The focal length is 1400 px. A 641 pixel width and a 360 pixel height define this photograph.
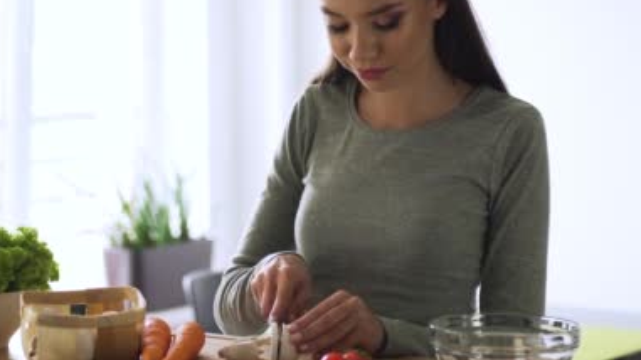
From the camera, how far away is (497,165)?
2.01 meters

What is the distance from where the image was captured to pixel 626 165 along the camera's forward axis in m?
5.72

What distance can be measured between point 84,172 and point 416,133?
4389 mm

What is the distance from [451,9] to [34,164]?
4.21 m

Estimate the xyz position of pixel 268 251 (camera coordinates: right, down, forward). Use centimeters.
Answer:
(-8, 11, 221)

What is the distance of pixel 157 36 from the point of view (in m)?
6.36

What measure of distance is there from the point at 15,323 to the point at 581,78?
3943 mm

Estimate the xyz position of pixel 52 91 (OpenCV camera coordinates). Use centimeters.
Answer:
(-117, -39, 608)

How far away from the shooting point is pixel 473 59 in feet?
6.86

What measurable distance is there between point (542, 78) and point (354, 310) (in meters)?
4.17

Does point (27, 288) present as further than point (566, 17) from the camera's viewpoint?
No

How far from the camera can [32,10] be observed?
18.6 feet

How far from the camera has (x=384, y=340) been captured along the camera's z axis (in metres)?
1.95

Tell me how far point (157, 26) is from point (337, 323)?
182 inches

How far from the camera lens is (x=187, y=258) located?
5.78 metres

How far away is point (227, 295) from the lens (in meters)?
2.12

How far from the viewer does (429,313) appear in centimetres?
205

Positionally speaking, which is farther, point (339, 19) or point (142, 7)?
point (142, 7)

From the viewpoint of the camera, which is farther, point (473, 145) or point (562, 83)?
point (562, 83)

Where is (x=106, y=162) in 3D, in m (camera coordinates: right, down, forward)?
(-0.97, -0.08, 6.36)

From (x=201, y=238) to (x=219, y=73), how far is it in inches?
44.0
